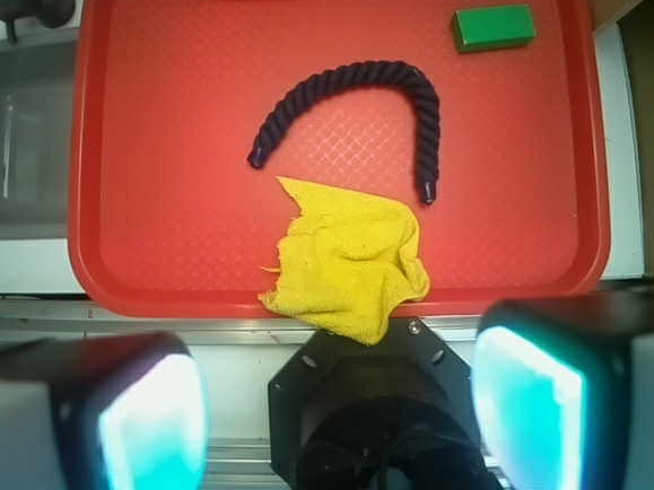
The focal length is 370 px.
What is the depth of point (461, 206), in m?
0.293
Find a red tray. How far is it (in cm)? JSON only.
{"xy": [90, 174], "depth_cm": 28.6}
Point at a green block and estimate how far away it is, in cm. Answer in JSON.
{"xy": [494, 28], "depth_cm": 28.9}
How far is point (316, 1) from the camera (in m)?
0.300
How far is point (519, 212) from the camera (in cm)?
29.4
